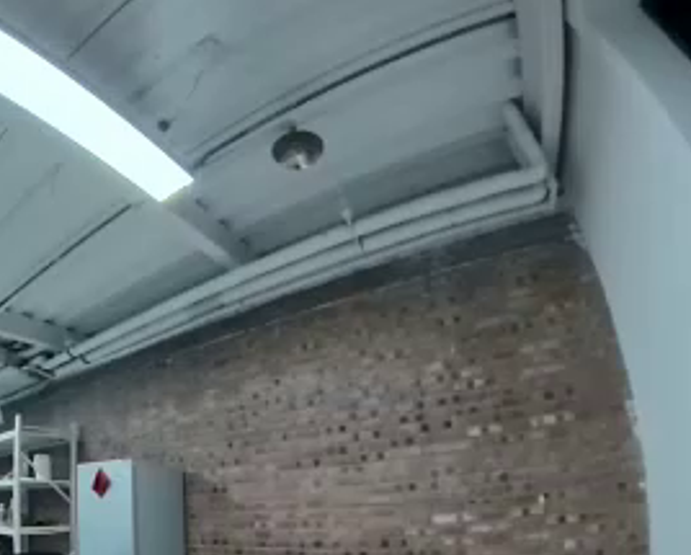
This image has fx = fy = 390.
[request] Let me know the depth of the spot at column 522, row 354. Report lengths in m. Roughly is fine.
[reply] 2.04 m
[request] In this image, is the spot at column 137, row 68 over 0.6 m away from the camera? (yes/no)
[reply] yes
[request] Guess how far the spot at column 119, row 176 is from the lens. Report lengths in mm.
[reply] 1539 mm
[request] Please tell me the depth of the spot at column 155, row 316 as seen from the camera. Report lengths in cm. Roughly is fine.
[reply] 231 cm
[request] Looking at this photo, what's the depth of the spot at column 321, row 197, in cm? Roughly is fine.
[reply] 239 cm
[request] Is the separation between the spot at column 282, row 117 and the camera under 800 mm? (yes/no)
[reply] no
